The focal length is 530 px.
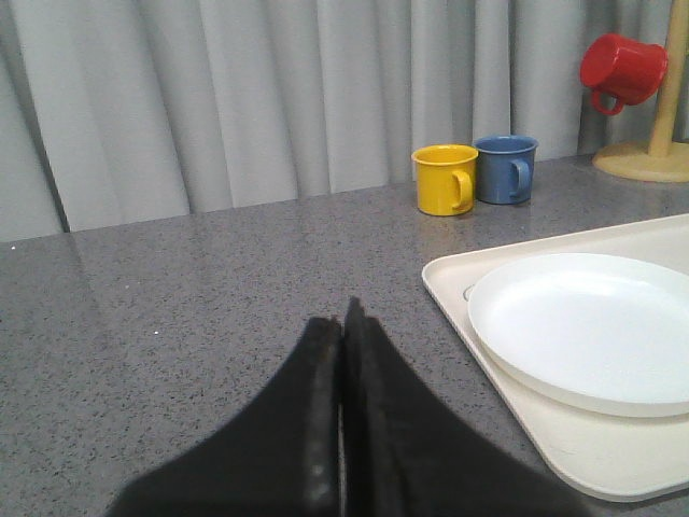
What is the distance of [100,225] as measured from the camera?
2.284 ft

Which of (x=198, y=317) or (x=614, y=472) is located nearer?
(x=614, y=472)

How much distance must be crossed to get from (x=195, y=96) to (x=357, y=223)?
263mm

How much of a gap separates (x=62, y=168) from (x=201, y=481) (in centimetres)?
69.5

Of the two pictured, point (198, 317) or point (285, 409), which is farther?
point (198, 317)

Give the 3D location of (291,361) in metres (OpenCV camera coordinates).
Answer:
(-0.010, 0.023, 0.097)

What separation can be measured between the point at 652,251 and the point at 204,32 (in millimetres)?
549

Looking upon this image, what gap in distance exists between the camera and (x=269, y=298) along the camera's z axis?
1.613 feet

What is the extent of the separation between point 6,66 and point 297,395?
701 millimetres

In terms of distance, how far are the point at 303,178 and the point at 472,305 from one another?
1.261 feet

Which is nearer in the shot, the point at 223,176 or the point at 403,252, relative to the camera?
the point at 403,252

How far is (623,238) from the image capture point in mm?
532

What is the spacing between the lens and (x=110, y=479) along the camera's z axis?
31.5 cm

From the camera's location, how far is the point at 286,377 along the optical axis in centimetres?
9.0

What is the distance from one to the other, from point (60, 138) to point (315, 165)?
318 mm

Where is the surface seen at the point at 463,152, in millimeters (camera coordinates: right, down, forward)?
(143, -100, 643)

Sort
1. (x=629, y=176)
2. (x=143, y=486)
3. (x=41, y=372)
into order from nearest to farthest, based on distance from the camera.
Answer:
(x=143, y=486) < (x=41, y=372) < (x=629, y=176)

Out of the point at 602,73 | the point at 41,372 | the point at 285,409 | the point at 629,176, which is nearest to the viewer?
the point at 285,409

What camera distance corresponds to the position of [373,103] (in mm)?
711

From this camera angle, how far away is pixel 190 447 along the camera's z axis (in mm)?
329

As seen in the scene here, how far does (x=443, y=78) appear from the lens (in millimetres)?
711

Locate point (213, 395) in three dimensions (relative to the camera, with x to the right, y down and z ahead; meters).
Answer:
(-0.093, 0.114, 0.374)

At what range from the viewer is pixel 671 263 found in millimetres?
485
